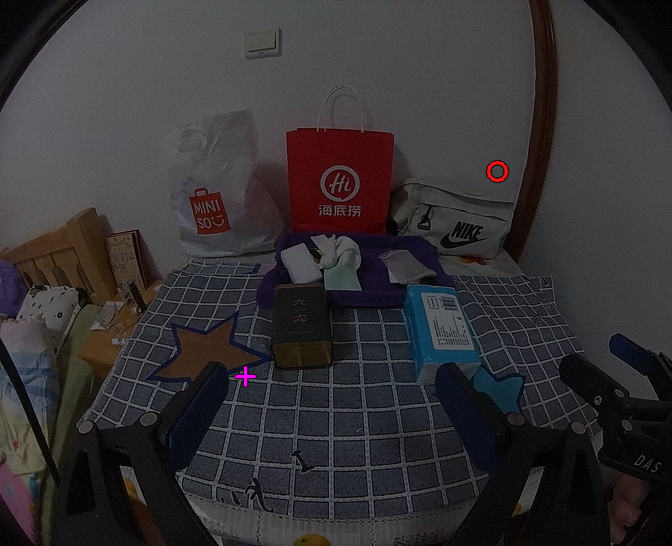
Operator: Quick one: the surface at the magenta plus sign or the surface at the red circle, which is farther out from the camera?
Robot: The surface at the red circle
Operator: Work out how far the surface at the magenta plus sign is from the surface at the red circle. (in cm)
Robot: 83.3 cm
